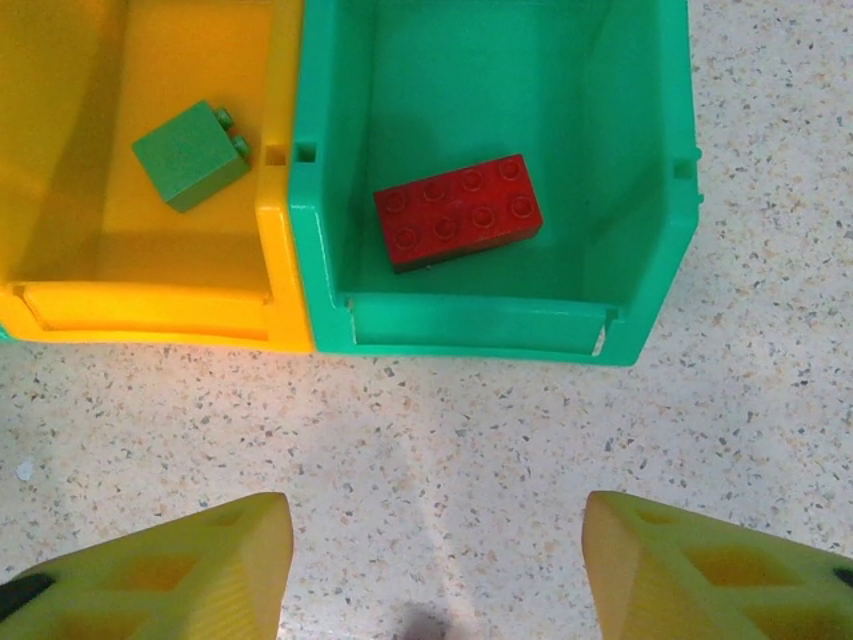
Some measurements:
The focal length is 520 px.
**State whether the orange-yellow container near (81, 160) appears left or right of the gripper.**
left

**how much further forward from the fingertips to the green lego near (191, 156)**
approximately 163 mm

**In the gripper frame, how far must I translate up or down so I'm aligned with the green lego near (191, 156)?**
up by 39 mm

**Give the two-axis move, ignoring depth, that centers the gripper on the red lego near (457, 214).**
right by 10 mm and up by 19 mm

**How far left/right must the TCP travel to sit in line with the green lego near (191, 156)?**
left by 104 mm

